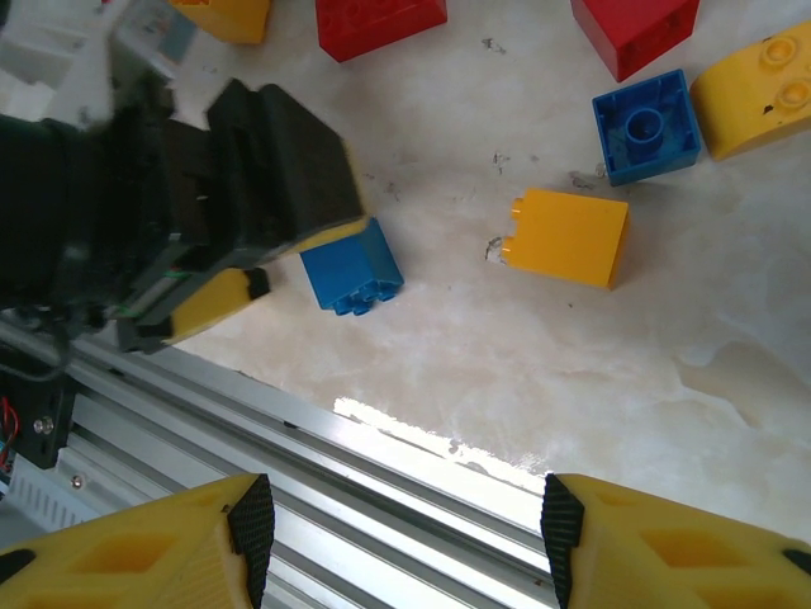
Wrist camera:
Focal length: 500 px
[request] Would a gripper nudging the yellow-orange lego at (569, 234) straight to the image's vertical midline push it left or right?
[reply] Left
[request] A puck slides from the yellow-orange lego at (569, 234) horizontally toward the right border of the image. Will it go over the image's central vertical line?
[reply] No
